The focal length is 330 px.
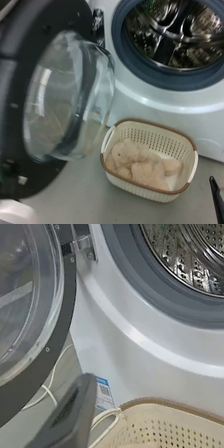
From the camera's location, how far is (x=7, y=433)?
2.793 ft

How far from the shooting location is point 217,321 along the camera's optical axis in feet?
1.578

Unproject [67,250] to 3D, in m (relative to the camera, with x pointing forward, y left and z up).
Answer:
(0.556, 0.070, 0.138)

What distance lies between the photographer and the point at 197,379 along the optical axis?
0.534 meters

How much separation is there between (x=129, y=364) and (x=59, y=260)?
22.8 cm

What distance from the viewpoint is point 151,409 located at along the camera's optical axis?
616 millimetres

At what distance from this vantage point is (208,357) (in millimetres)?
517

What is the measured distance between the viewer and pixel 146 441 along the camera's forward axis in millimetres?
651

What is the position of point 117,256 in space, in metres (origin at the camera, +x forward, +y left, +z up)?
(0.548, -0.011, 0.129)

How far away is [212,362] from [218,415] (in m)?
0.100

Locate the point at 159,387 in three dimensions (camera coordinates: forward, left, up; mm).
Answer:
(609, -90, -96)

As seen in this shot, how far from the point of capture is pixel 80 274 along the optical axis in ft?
2.023

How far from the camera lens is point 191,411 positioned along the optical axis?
0.569m

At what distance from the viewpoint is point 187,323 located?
1.702 feet
